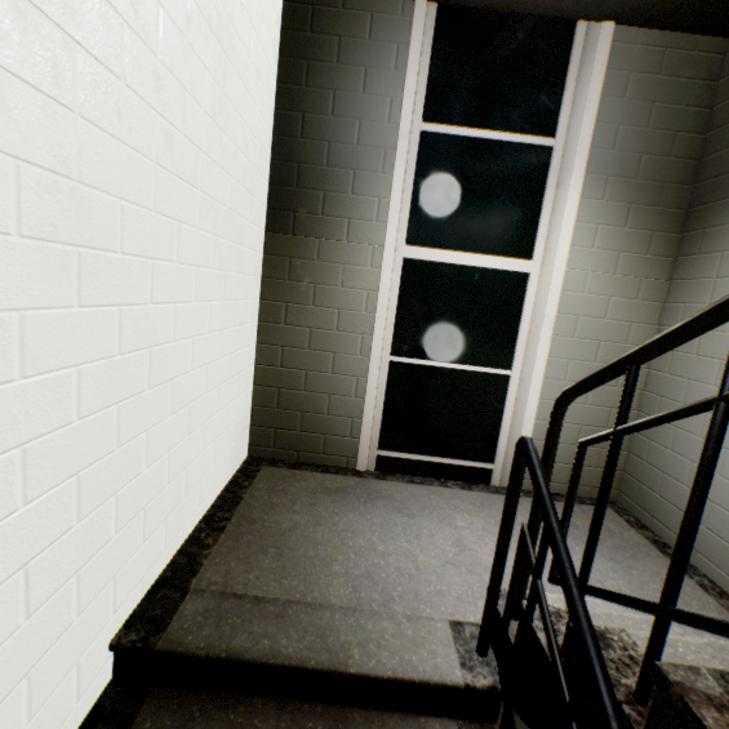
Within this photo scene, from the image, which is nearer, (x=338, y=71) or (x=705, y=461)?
(x=705, y=461)

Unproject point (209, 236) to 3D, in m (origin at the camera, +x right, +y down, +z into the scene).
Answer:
(-0.77, -0.63, 2.02)

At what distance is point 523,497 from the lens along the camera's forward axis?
321 centimetres

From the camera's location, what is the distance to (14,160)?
90cm

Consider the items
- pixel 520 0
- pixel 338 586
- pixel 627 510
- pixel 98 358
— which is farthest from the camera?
pixel 627 510

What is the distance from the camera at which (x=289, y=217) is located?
9.91ft

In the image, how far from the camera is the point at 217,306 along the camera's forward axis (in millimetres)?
2245

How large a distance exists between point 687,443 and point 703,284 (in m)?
1.05

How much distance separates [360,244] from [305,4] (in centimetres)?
161

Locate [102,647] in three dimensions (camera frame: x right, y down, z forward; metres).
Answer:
(-0.96, 1.03, 1.49)

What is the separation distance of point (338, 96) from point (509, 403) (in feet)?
8.63

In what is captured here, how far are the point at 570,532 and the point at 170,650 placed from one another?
8.02 ft

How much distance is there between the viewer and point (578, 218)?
9.89 feet

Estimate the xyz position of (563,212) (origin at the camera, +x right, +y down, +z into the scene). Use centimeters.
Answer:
(143, -110, 301)

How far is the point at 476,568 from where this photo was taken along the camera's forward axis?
2260 mm

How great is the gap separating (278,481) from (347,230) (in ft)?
6.22

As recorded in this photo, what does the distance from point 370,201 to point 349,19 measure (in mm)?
1180

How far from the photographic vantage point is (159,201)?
59.7 inches

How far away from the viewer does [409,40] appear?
2810 mm

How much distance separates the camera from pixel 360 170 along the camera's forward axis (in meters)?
2.96

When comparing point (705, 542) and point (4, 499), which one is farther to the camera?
point (705, 542)

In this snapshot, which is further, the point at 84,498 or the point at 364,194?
the point at 364,194

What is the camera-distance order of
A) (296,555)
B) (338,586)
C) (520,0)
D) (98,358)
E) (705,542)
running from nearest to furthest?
1. (98,358)
2. (338,586)
3. (296,555)
4. (705,542)
5. (520,0)
